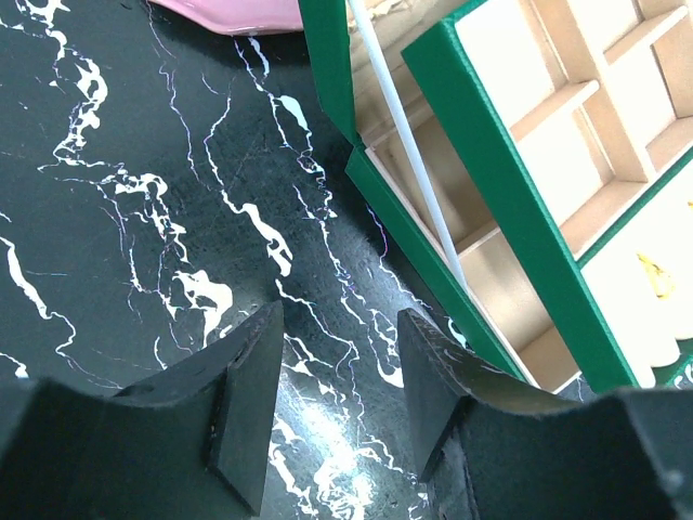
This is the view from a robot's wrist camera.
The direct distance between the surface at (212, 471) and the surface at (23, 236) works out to 0.260 meters.
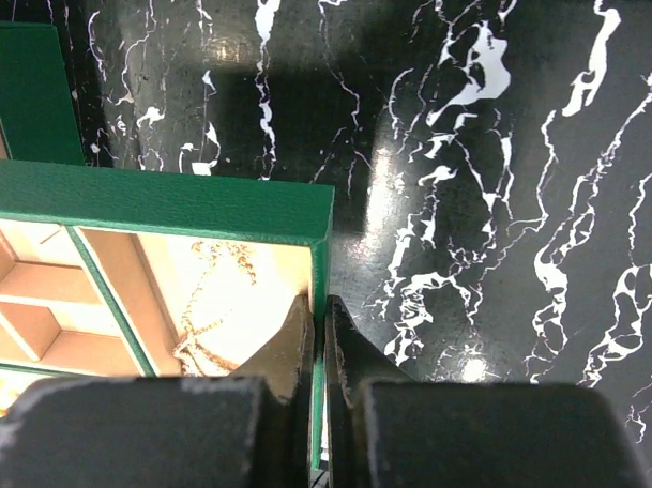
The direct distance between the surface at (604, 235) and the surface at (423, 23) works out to 0.170 meters.
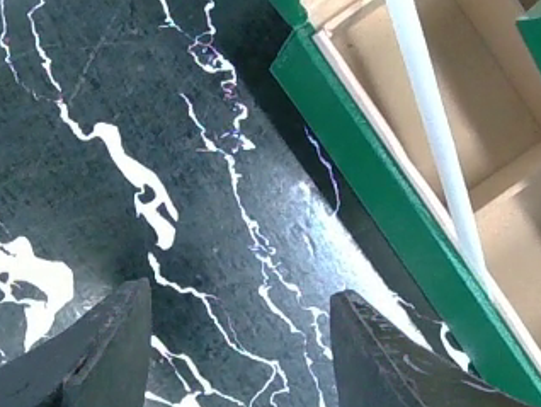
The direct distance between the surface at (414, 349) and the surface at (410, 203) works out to 0.103 meters.
